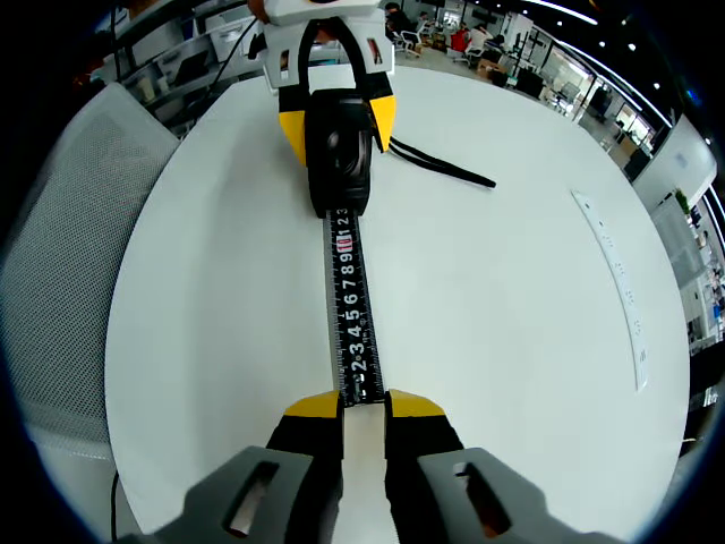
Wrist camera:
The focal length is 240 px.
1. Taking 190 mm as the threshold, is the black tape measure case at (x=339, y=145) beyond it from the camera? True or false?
False.
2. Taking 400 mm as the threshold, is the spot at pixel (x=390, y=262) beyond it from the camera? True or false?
False.
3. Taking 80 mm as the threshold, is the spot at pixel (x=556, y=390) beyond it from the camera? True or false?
True.
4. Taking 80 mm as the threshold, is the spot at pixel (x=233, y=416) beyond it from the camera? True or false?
True.
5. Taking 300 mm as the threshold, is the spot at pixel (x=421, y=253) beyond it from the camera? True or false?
False.
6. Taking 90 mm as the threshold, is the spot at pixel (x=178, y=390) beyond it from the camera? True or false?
True.
